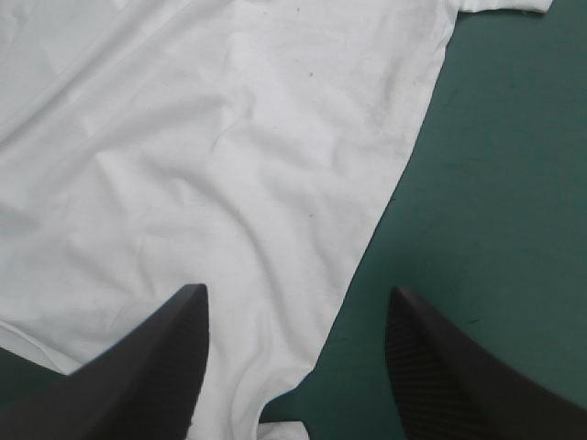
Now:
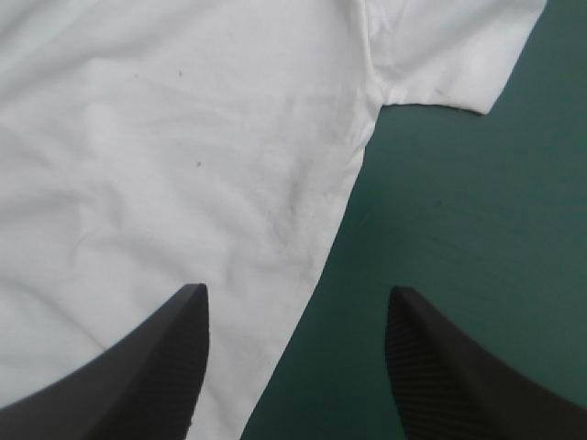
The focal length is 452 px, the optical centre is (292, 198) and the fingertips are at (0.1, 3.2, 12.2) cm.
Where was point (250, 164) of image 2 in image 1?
[352, 70]
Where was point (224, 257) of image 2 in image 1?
[331, 143]
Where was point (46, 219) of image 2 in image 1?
[197, 118]
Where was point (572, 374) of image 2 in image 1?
out of view
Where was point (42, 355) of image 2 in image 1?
[187, 226]
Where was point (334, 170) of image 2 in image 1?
[421, 62]
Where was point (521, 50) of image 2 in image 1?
out of view
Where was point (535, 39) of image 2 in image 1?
out of view
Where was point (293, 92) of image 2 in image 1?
[386, 11]
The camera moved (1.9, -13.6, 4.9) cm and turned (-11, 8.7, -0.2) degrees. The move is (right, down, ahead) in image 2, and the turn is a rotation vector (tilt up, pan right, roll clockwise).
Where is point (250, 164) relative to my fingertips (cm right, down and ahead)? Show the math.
Same point in image 1: (352, 70)
Lens distortion: small
With the camera's turn undone = (352, 70) rotated by (11, -8.7, 0.2) degrees = (285, -29)
Shift in y = -29 − 164 = -193 px
Pixels from centre = -29 − 198 = -227 px
Depth = (focal length × move down − pixels from centre × move ahead) ÷ shift = (452 × (-13.6) − (-227) × 4.9) ÷ (-193) = (-6147.2 − (-1112.3)) ÷ (-193) = -5034.9 ÷ (-193) = 26.1 cm
Right of the camera = (x − centre x) × depth ÷ focal length = (250 − 292) × 26.1 ÷ 452 = -2.4 cm
Down from the camera = (y − centre y) × depth ÷ focal length = (164 − 198) × 26.1 ÷ 452 = -2.0 cm
Offset = (right, down, depth) − fingertips = (-2.4, -2.0, 26.1) − (0.1, 3.2, 12.2) = (-2.5, -5.2, 13.9) cm
If I closed now, would that point be between the fingertips? no
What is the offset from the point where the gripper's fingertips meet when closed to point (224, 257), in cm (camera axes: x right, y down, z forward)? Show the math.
Same point in image 1: (331, 143)
Lens distortion: small
With the camera's turn undone = (331, 143) rotated by (11, -8.7, 0.2) degrees = (263, 52)
Shift in y = 52 − 257 = -205 px
Pixels from centre = 52 − 198 = -146 px
Depth = (focal length × move down − pixels from centre × move ahead) ÷ shift = (452 × (-13.6) − (-146) × 4.9) ÷ (-205) = (-6147.2 − (-715.4)) ÷ (-205) = -5431.8 ÷ (-205) = 26.5 cm
Right of the camera = (x − centre x) × depth ÷ focal length = (224 − 292) × 26.5 ÷ 452 = -4.0 cm
Down from the camera = (y − centre y) × depth ÷ focal length = (257 − 198) × 26.5 ÷ 452 = 3.5 cm
Offset = (right, down, depth) − fingertips = (-4.0, 3.5, 26.5) − (0.1, 3.2, 12.2) = (-4.1, 0.3, 14.3) cm
If I closed now, would that point be between the fingertips? no
